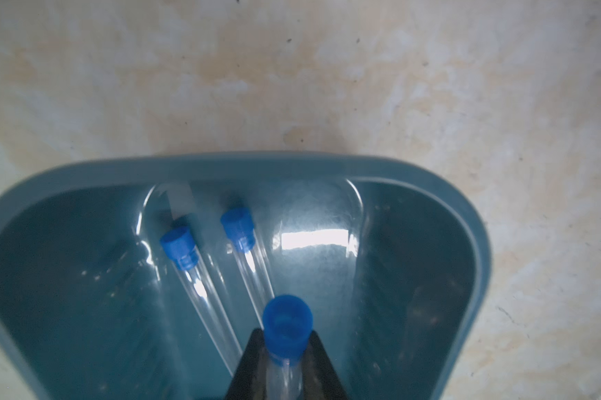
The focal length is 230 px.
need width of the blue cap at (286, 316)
My estimate is 16mm.
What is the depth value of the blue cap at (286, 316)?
Around 76mm.
